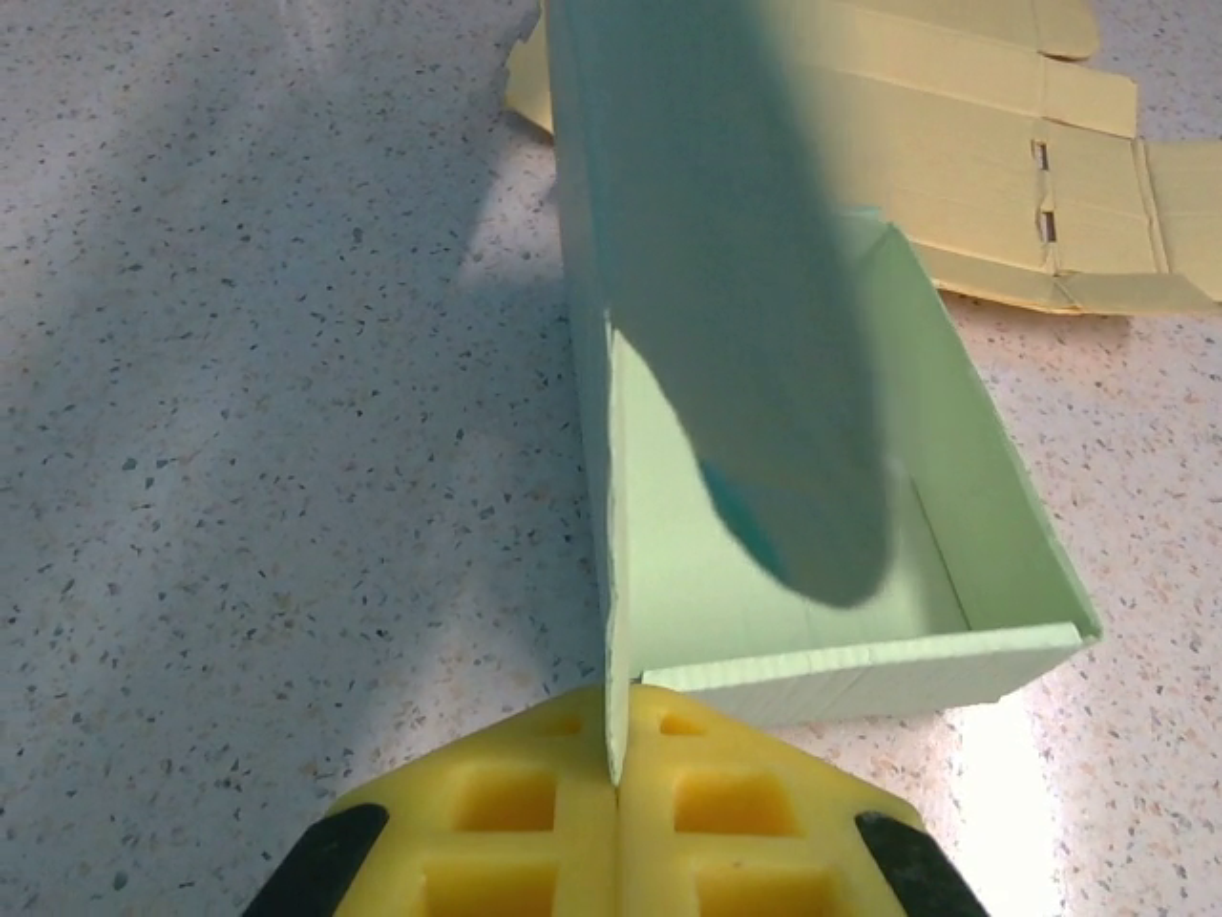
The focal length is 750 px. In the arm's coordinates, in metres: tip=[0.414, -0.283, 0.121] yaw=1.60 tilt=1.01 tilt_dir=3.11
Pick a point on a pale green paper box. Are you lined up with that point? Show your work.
Pale green paper box: at (936, 574)
Where the gripper would land if lowered straight down: (585, 813)
Offset right in the picture ≈ 0.097 m
Offset up in the picture ≈ 0.061 m
Picture right, in the arm's axes = (cos(yaw), sin(yaw)) = (cos(1.60), sin(1.60)) = (-0.029, 1.000)
Picture up, in the arm's axes = (-sin(yaw), cos(yaw)) = (-1.000, -0.029)
Move = offset right × picture right + offset up × picture up = 0.097 × (-0.029, 1.000) + 0.061 × (-1.000, -0.029) = (-0.064, 0.095) m
Goal = tip + move = (0.414, -0.283) + (-0.064, 0.095) = (0.350, -0.188) m
Distance to move = √((-0.064)² + 0.095²) = 0.115 m
Lined up (within 0.02 m)? 0.115 ≥ 0.02, so no
